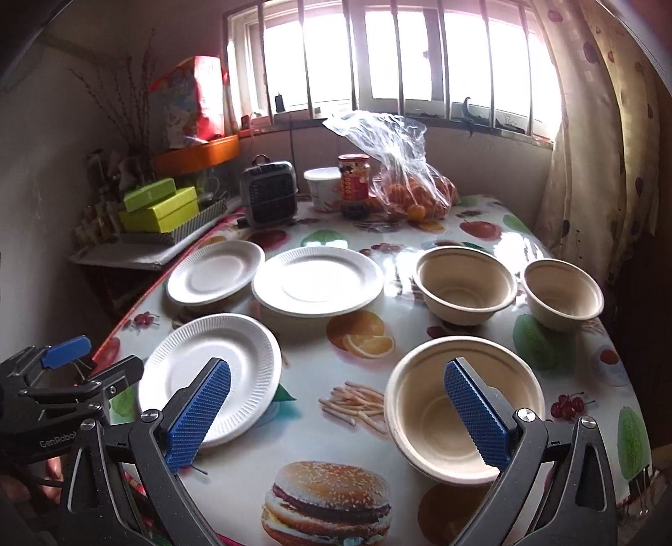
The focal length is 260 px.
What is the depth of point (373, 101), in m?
0.670
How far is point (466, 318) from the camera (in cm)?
24.3
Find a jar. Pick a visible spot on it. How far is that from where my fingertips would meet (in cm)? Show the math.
Where the fingertips would meet: at (337, 357), depth: about 12.9 cm
Jar: at (353, 165), depth: about 47.5 cm
Forward = object depth - fingertip depth = 47.5 - 12.9 = 34.6 cm
Right of the fingertips: about 3.5 cm
Down from the fingertips: about -27.5 cm
Total distance = sqrt(forward^2 + right^2 + down^2) = sqrt(34.6^2 + 3.5^2 + (-27.5)^2) = 44.3 cm
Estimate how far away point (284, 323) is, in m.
0.304
